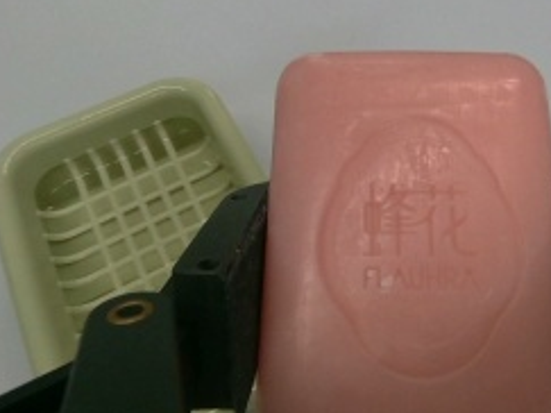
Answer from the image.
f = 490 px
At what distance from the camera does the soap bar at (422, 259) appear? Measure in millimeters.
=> 66 mm.
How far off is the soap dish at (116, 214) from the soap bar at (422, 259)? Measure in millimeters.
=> Somewhere around 145 mm.
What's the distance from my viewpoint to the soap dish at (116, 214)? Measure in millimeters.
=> Roughly 189 mm.
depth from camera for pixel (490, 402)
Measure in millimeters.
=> Around 61 mm.
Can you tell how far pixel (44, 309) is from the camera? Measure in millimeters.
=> The camera is 162 mm from pixel (44, 309).
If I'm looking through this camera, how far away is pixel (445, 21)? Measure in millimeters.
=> About 234 mm.
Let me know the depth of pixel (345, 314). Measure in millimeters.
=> Close to 67 mm.
